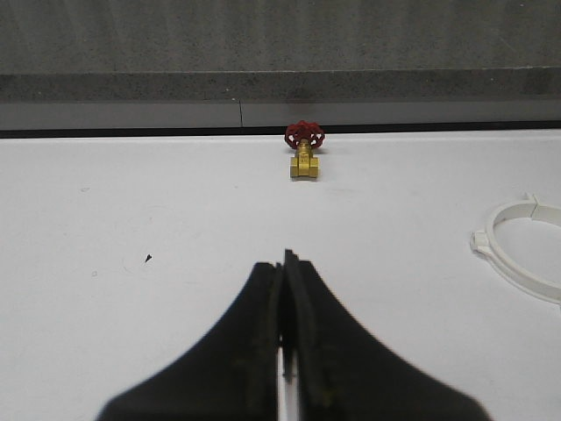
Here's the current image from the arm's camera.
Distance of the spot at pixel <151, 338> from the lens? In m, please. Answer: I'd estimate 0.377 metres.
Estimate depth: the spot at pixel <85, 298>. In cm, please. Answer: Close to 41.0 centimetres.
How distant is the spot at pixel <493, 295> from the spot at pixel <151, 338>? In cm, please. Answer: Best guess: 31.2 centimetres.
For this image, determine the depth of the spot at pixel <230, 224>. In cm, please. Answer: Its depth is about 48.3 centimetres.
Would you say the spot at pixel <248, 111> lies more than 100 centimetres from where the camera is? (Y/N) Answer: N
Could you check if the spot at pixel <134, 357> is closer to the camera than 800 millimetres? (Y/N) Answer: Y
